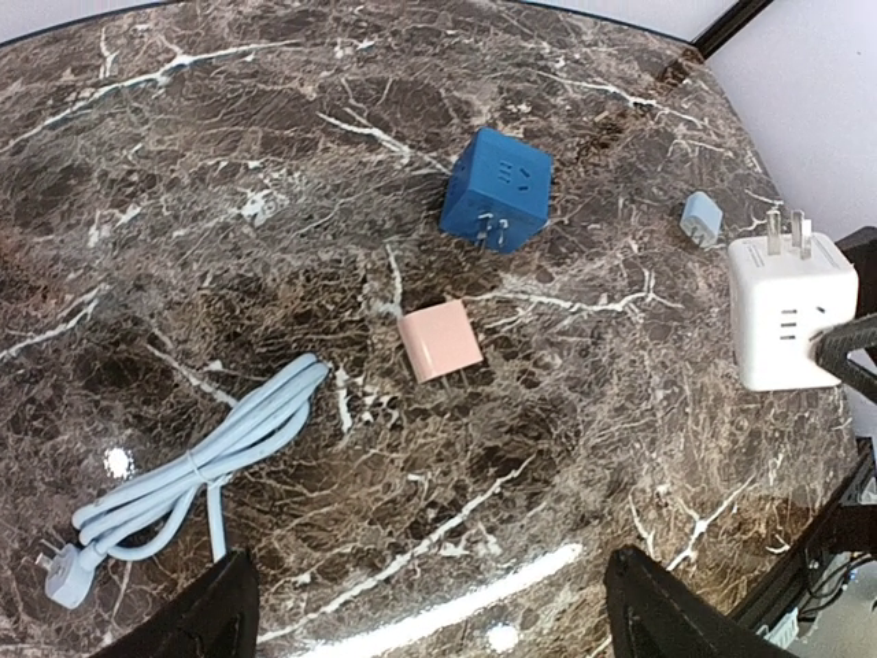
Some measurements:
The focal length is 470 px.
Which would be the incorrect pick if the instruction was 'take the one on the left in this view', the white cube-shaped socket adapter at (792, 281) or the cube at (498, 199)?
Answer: the white cube-shaped socket adapter
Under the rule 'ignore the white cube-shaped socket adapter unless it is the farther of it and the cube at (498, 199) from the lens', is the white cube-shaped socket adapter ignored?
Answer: yes
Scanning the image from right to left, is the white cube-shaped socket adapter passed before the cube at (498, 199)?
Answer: yes
